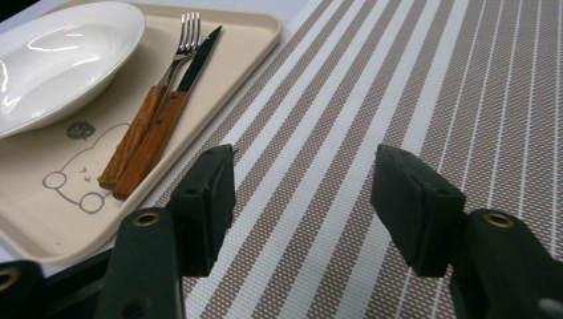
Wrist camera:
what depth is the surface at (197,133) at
207 mm
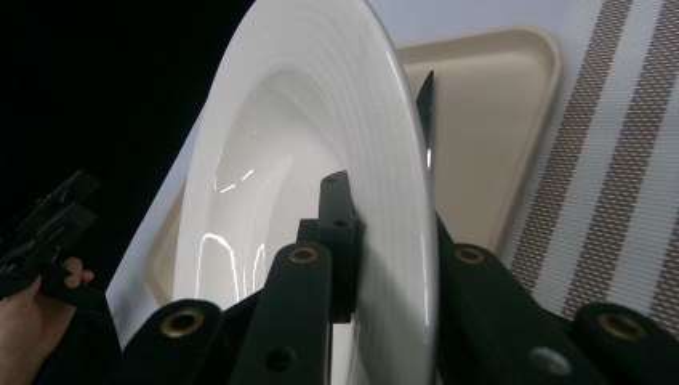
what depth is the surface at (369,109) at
83 mm
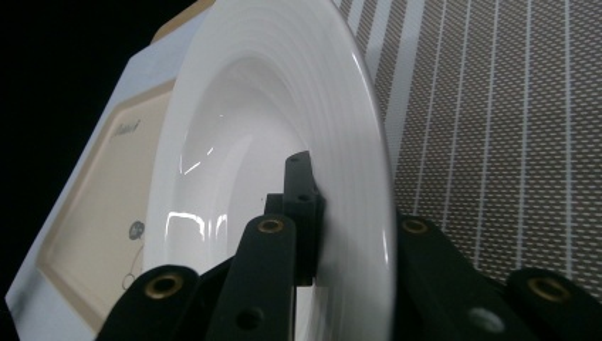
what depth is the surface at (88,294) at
308 mm
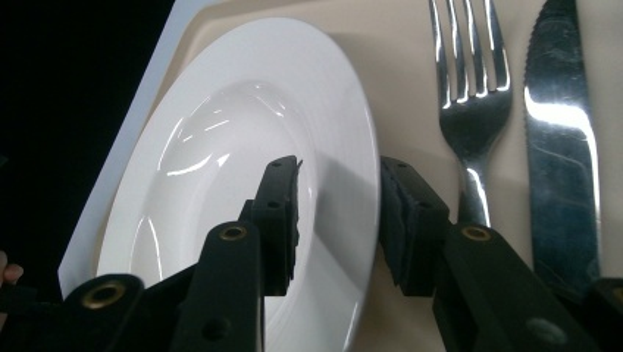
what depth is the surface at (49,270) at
427 mm
